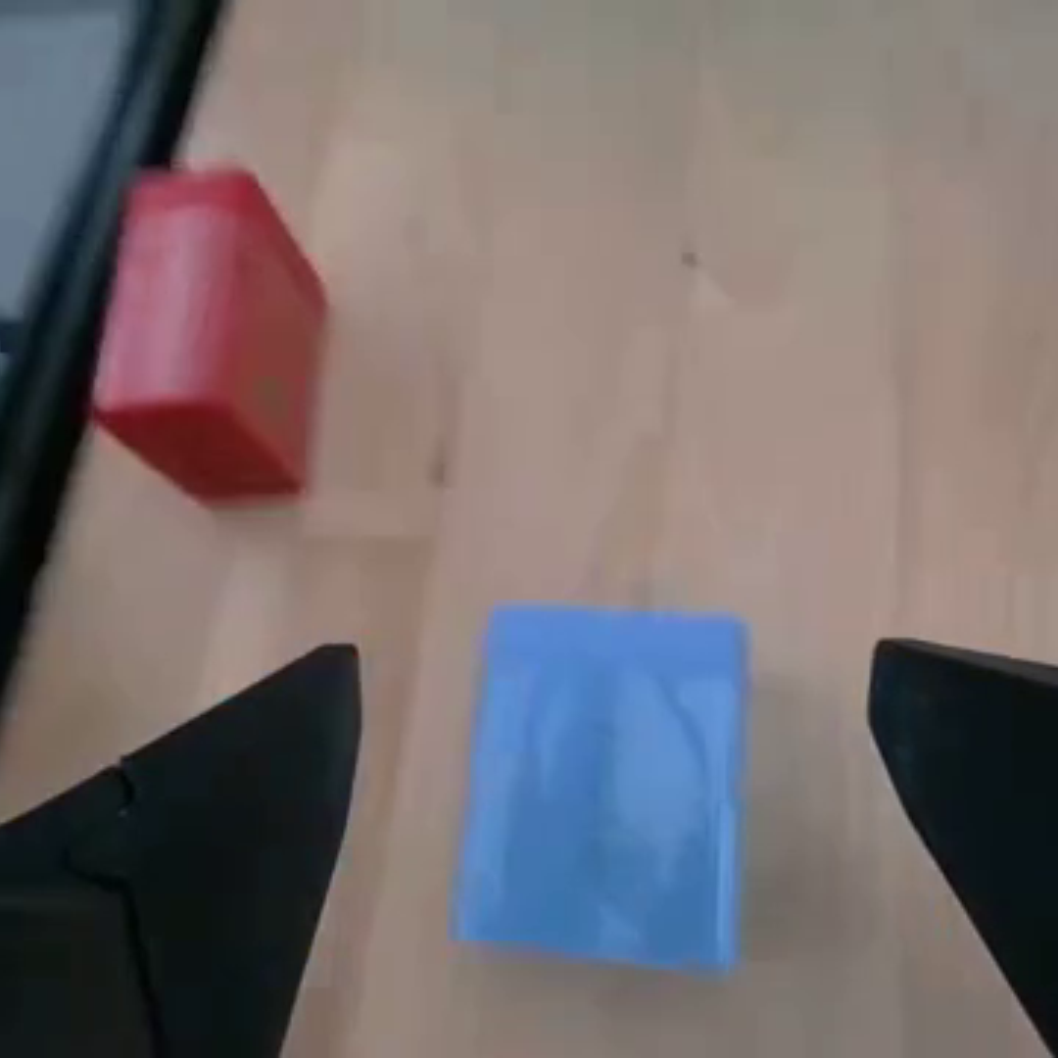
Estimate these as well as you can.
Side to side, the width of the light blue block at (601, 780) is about 1.7 inches.
